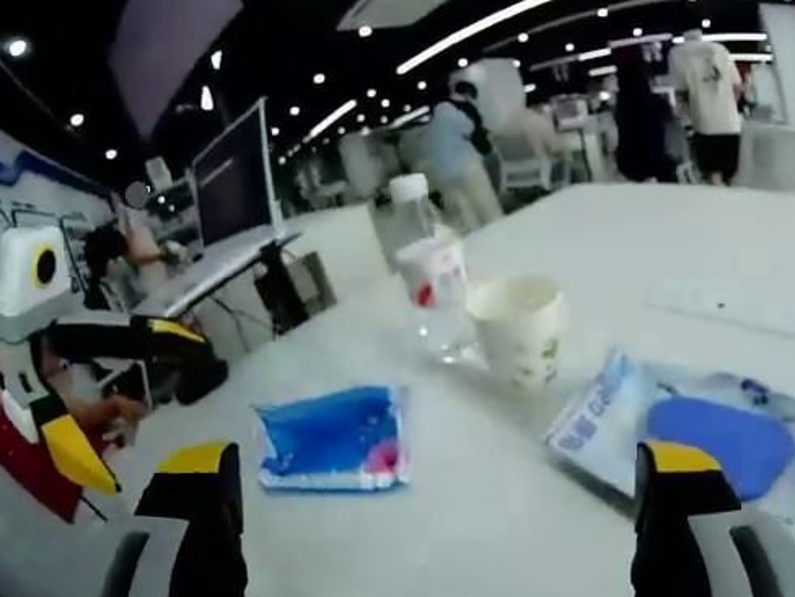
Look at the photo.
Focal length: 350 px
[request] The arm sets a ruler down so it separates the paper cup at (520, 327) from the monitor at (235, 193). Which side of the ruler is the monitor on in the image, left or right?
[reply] left
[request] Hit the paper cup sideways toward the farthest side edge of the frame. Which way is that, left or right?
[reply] left
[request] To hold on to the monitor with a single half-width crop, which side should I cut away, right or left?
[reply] right
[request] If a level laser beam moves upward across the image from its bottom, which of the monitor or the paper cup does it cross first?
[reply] the paper cup
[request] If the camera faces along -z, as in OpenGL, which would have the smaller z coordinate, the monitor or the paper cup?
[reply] the monitor
